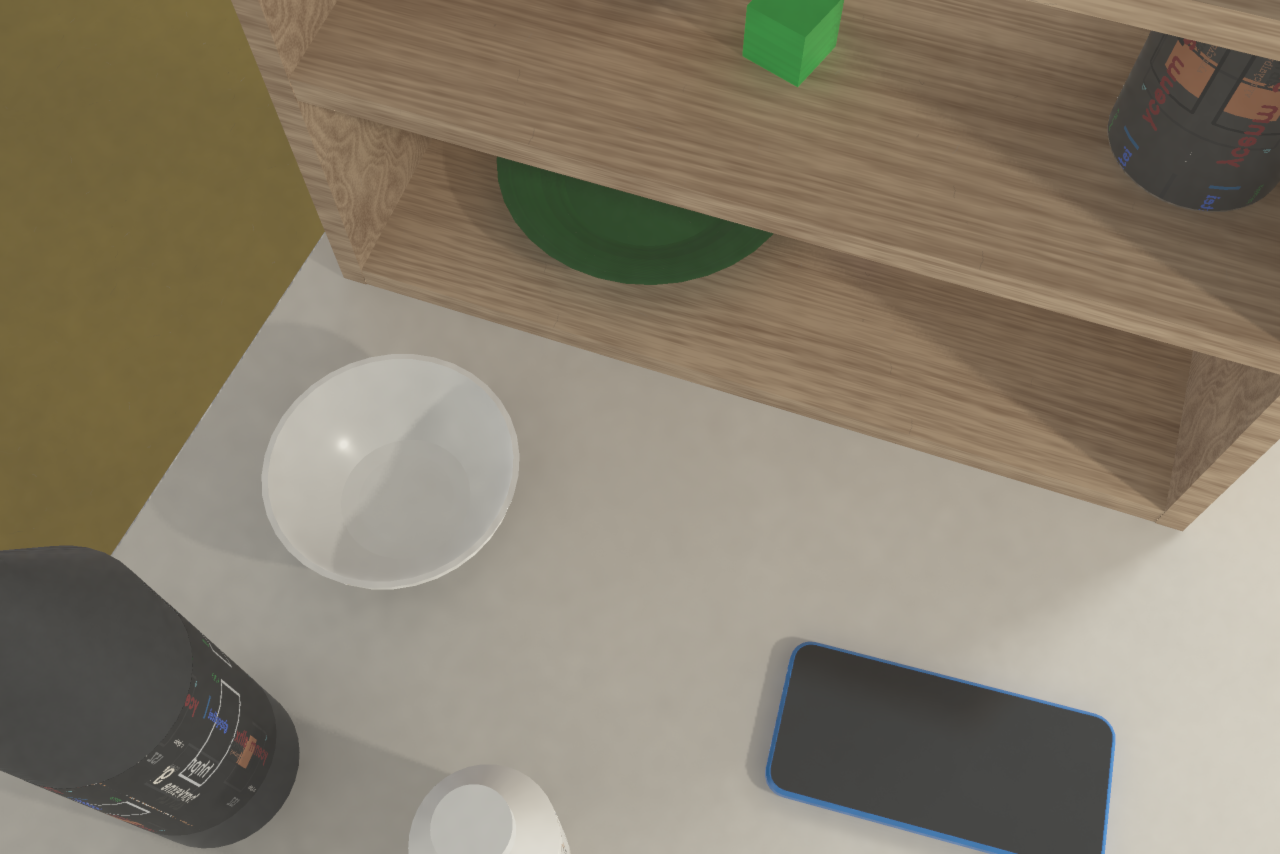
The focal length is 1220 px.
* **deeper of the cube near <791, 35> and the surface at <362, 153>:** The surface at <362, 153>.
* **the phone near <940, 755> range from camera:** 56.4 centimetres.
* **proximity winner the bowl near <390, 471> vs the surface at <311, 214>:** The bowl near <390, 471>.
